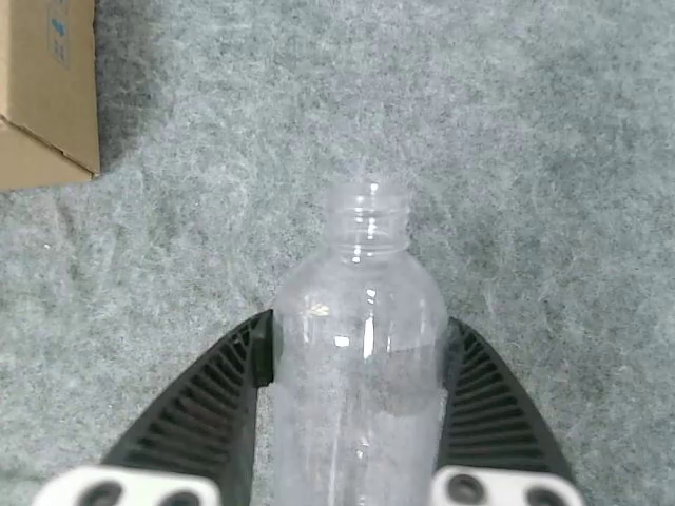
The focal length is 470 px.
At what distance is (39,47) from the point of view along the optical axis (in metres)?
0.15

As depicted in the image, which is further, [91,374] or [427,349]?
[91,374]

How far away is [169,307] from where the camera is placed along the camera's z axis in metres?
0.18

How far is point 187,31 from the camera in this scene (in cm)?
19.7

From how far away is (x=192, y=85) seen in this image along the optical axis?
0.19 m

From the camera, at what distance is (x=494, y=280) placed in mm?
180

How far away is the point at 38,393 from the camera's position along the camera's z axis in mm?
176

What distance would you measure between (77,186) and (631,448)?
0.750 ft

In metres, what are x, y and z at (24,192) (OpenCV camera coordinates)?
(-0.127, -0.024, 0.186)

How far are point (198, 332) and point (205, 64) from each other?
0.11 m

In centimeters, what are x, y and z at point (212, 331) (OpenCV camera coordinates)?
(-5.1, 2.9, 17.9)

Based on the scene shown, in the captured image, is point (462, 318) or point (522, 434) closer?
point (522, 434)

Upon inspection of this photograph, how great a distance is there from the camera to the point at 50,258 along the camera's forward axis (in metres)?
0.18

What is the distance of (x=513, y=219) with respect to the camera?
0.601ft

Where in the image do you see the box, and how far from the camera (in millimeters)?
(42, 94), 150 millimeters

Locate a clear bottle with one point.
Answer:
(363, 368)

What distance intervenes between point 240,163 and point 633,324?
0.16 metres

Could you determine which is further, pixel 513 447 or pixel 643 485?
pixel 643 485

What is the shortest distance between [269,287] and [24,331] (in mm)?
93
